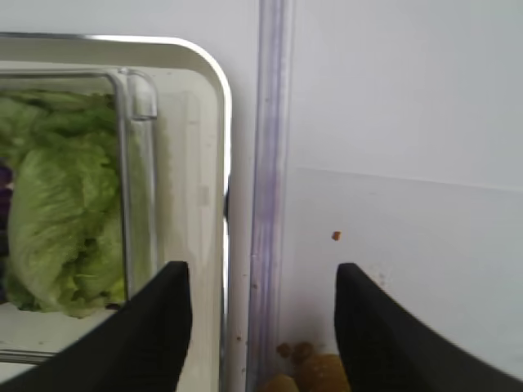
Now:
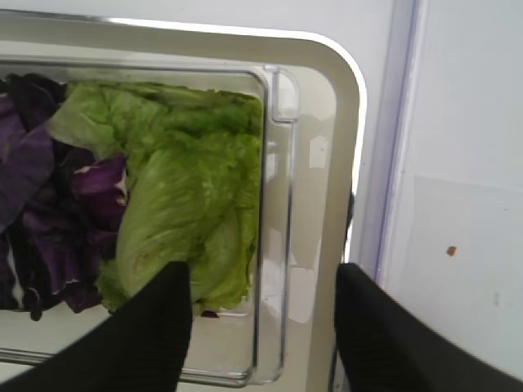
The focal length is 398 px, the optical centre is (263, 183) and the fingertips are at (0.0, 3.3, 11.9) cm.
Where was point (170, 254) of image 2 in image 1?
[59, 249]
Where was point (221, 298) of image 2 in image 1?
[122, 290]
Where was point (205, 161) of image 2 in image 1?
[82, 159]
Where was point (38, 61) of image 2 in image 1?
out of view
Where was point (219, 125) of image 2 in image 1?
[97, 125]
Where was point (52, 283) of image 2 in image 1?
out of view
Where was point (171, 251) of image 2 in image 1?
[59, 247]
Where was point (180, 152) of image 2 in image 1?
[55, 152]
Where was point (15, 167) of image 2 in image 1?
out of view
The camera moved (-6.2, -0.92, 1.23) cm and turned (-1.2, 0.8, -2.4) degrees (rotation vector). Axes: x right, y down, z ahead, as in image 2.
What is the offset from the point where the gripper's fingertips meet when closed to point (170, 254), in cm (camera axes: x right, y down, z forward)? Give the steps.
Same point in image 1: (59, 249)
Lens distortion: small
Corrected for the turn = (59, 249) rotated by (1.2, -0.8, 2.4) degrees = (50, 232)
Shift in x = 50 − 170 = -120 px
Pixels from centre = 50 − 263 = -213 px
Depth = (focal length × move right − pixels from centre × move ahead) / shift = (398 × (-6.2) − (-213) × 1.23) / (-120) = (-2467.6 − (-261.99)) / (-120) = -2205.61 / (-120) = 18.4 cm
Right of the camera = (x − centre x) × depth / focal length = (170 − 263) × 18.4 / 398 = -4.3 cm
Down from the camera = (y − centre y) × depth / focal length = (254 − 183) × 18.4 / 398 = 3.3 cm
Offset = (right, down, depth) − fingertips = (-4.3, 3.3, 18.4) − (0.0, 3.3, 11.9) = (-4.3, 0.0, 6.5) cm
Is that point where the fingertips would close? no
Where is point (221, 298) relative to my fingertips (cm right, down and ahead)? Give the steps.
Same point in image 1: (122, 290)
Lens distortion: small
Corrected for the turn = (122, 290) rotated by (1.2, -0.8, 2.4) degrees = (112, 276)
Shift in x = 112 − 221 = -109 px
Pixels from centre = 112 − 263 = -151 px
Depth = (focal length × move right − pixels from centre × move ahead) / shift = (398 × (-6.2) − (-151) × 1.23) / (-109) = (-2467.6 − (-185.73)) / (-109) = -2281.87 / (-109) = 20.9 cm
Right of the camera = (x − centre x) × depth / focal length = (221 − 263) × 20.9 / 398 = -2.2 cm
Down from the camera = (y − centre y) × depth / focal length = (298 − 183) × 20.9 / 398 = 6.0 cm
Offset = (right, down, depth) − fingertips = (-2.2, 6.0, 20.9) − (0.0, 3.3, 11.9) = (-2.2, 2.7, 9.0) cm
Is that point where the fingertips would close? no
